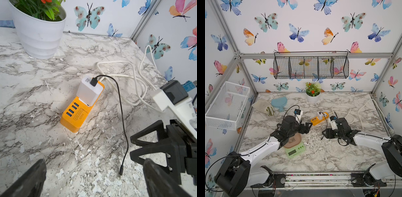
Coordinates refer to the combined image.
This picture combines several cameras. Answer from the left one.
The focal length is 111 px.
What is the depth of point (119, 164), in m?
0.265
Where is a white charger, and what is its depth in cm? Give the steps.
Location: (88, 93)
Edges: (79, 84), (98, 97)
Span in the image = √((98 − 79)² + (97 − 84)²) = 23 px
Actual span ≈ 5.1 cm
Depth = focal length × actual span ÷ span in the image = 111 × 5.1 ÷ 23 = 24.6 cm
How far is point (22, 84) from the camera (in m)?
0.274
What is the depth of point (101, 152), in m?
0.263
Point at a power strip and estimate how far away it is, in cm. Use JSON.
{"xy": [72, 117], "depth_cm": 24.7}
